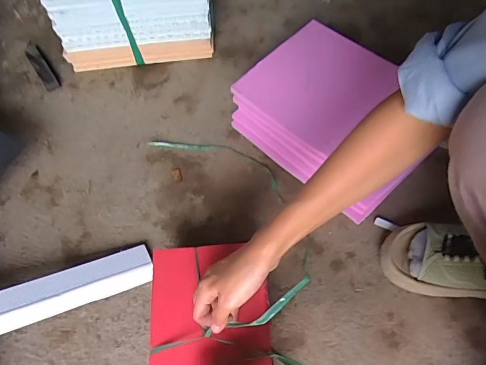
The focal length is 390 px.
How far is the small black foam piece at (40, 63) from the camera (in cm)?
81.2
